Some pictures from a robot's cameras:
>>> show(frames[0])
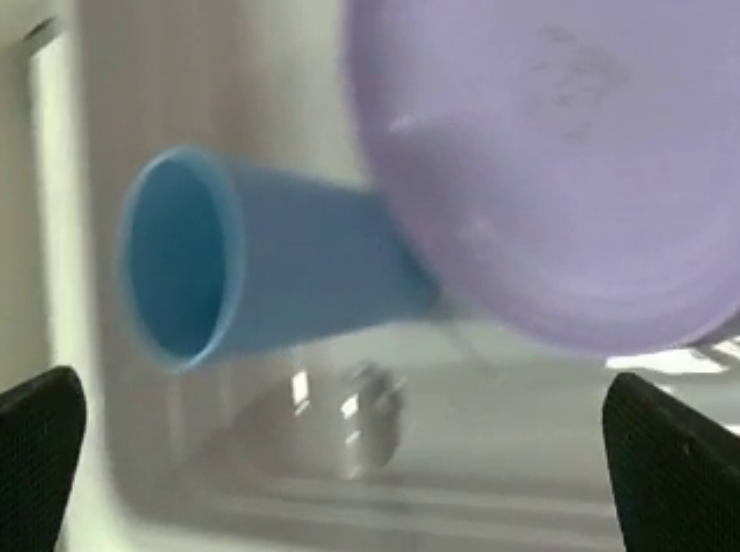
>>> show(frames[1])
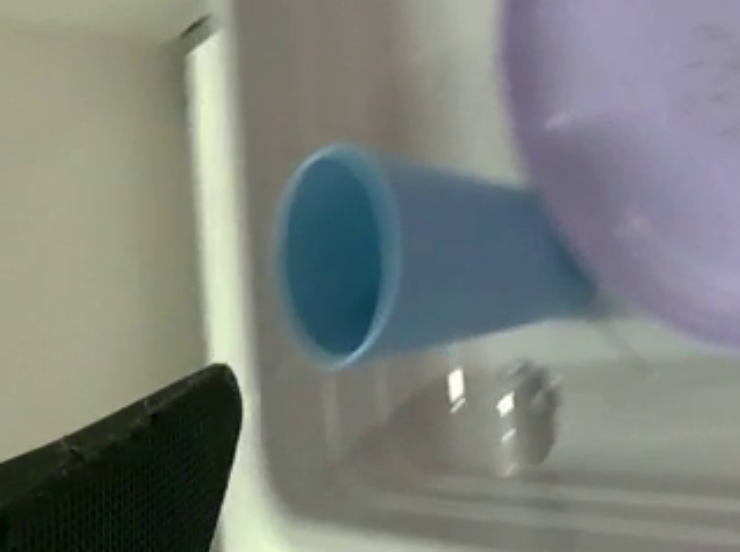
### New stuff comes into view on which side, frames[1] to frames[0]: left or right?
right

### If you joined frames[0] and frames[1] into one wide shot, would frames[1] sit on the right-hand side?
no

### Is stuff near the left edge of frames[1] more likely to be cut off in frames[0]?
yes

